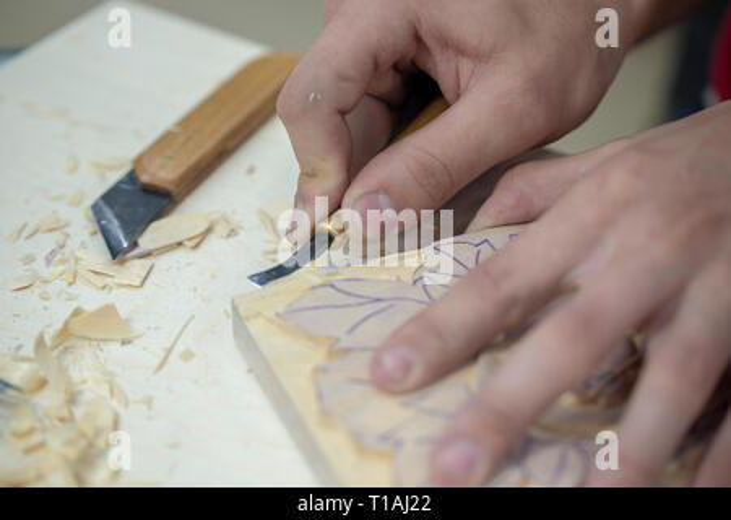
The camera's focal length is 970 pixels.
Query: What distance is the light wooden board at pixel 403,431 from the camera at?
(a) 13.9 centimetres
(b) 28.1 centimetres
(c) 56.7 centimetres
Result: b
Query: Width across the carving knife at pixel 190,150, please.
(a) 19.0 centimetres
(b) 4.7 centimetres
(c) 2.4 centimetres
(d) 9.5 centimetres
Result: c
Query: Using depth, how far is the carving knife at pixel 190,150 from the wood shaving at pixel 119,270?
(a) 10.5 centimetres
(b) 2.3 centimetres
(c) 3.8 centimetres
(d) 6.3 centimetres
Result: d
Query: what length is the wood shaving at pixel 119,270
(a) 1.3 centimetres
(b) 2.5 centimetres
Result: b
